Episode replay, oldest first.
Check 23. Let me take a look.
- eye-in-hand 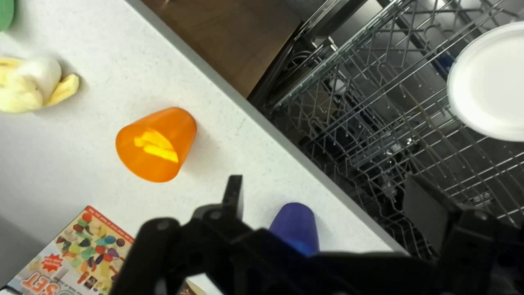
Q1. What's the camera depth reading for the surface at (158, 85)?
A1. About 0.378 metres

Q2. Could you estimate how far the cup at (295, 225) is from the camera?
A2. About 0.374 metres

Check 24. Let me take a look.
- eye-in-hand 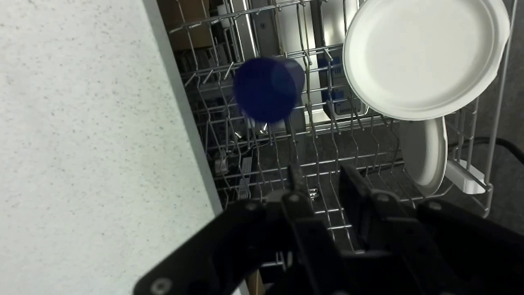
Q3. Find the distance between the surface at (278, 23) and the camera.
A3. About 0.478 metres

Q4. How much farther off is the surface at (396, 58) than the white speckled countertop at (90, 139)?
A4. About 0.141 metres

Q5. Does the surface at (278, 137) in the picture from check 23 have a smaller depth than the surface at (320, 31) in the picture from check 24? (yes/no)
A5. Yes

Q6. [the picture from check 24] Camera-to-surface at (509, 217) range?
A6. About 1.245 metres

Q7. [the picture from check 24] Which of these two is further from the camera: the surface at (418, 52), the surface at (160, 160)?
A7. The surface at (418, 52)

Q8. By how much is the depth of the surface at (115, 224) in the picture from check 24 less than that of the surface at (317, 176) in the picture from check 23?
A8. 0.117 metres

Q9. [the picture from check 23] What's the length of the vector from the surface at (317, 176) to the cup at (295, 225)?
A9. About 0.073 metres

